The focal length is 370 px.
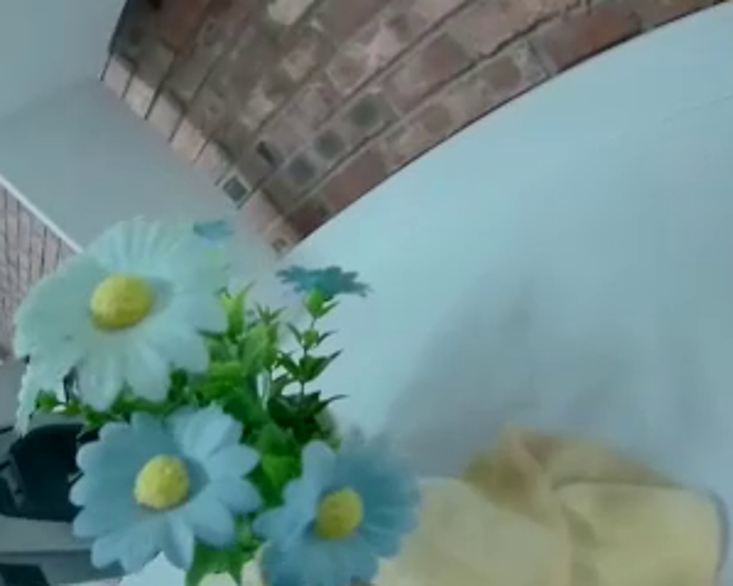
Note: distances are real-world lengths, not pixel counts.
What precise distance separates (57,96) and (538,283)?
0.644m

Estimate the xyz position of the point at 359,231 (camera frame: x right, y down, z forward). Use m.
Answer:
(-0.009, -0.087, 0.554)

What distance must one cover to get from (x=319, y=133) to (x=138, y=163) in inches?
10.47

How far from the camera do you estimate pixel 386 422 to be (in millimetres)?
258

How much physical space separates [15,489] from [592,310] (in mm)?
343

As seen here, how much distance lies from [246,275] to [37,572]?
491mm

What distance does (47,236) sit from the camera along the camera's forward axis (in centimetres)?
90.5

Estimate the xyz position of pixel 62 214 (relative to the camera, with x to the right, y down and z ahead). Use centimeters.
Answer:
(-36.1, -12.4, 37.9)

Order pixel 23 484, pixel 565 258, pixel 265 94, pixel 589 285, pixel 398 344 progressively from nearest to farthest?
pixel 23 484, pixel 589 285, pixel 565 258, pixel 398 344, pixel 265 94

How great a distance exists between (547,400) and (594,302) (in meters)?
0.073

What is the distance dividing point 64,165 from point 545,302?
1.828 feet

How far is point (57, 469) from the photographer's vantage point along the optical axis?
144mm

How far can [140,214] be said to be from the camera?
0.460 meters

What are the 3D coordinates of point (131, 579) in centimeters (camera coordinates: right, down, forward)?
(-24.1, 29.3, 25.6)

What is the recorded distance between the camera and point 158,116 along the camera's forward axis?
60.1 centimetres

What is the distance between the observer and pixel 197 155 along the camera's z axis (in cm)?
63.5

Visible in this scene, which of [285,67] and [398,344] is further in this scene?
[285,67]

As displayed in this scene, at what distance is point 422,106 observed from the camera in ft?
1.655

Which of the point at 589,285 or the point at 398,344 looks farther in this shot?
the point at 398,344

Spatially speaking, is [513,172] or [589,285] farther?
[513,172]

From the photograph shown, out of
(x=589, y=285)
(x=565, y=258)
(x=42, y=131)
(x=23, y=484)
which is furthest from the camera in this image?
(x=42, y=131)

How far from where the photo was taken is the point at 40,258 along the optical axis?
0.987 metres

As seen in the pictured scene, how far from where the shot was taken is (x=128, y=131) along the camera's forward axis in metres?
0.501
